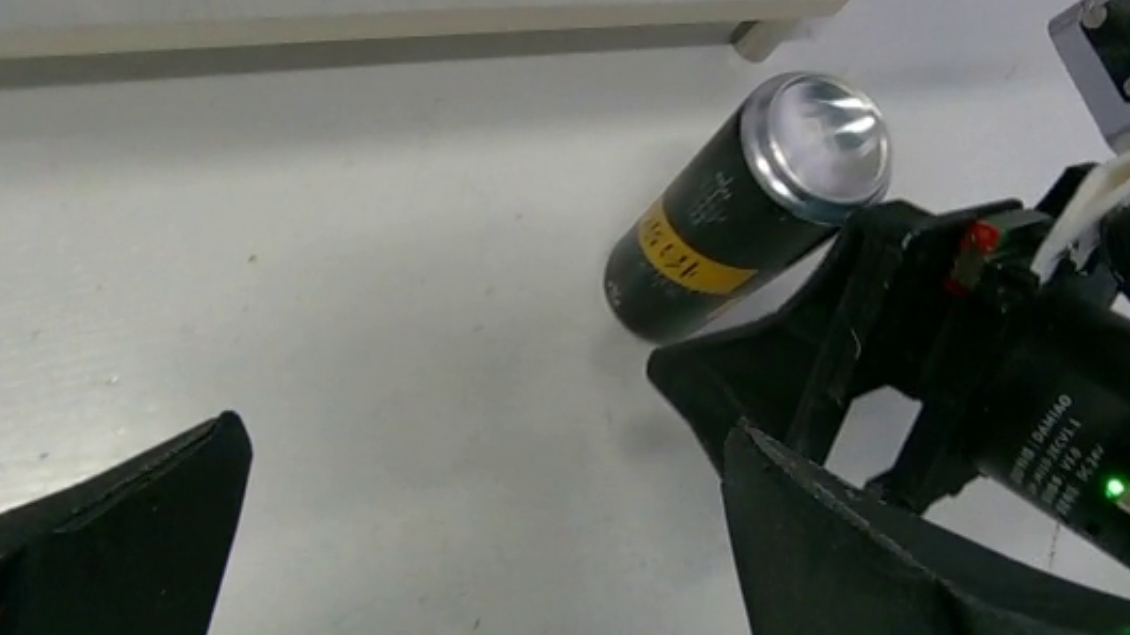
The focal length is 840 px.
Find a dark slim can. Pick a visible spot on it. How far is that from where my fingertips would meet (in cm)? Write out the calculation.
Where the fingertips would meet: at (482, 443), depth ≈ 14.9 cm
Dark slim can: at (797, 161), depth ≈ 26.4 cm
Ahead = object depth − fingertip depth = 26.4 − 14.9 = 11.5 cm
Right of the fingertips ≈ 9.5 cm
Down from the fingertips ≈ -7.5 cm
Total distance = √(ahead² + right² + down²) = √(11.5² + 9.5² + (-7.5)²) = 16.7 cm
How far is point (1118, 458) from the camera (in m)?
0.203
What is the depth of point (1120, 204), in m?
0.204
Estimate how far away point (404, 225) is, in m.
0.379
